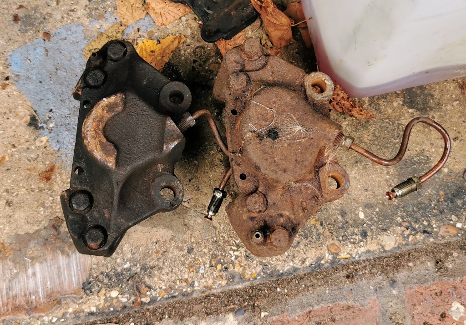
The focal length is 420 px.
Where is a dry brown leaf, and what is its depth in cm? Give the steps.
Pixel: (159, 50)
Edges: (141, 57), (185, 39)
Apparent span = √((185 − 141)² + (57 − 39)²) = 48 px
Real span ≈ 4.6 cm
Distance = focal length × real span / apparent span = 420 × 4.6 / 48 = 40.2 cm
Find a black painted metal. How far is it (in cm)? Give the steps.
Pixel: (134, 148)
Edges: (103, 254), (132, 45)
Apparent span = √((132 − 103)² + (254 − 45)²) = 211 px
Real span ≈ 17.0 cm
Distance = focal length × real span / apparent span = 420 × 17.0 / 211 = 33.8 cm
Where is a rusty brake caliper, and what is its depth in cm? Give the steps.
Pixel: (285, 149)
Edges: (251, 38), (305, 221)
Apparent span = √((305 − 251)² + (221 − 38)²) = 191 px
Real span ≈ 14.9 cm
Distance = focal length × real span / apparent span = 420 × 14.9 / 191 = 32.8 cm
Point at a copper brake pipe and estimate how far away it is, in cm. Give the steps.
Pixel: (405, 146)
Edges: (349, 148), (451, 142)
Apparent span = √((451 − 349)² + (148 − 142)²) = 102 px
Real span ≈ 8.4 cm
Distance = focal length × real span / apparent span = 420 × 8.4 / 102 = 34.6 cm
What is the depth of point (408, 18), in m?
0.267
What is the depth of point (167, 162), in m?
0.339
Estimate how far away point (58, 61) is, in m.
0.403
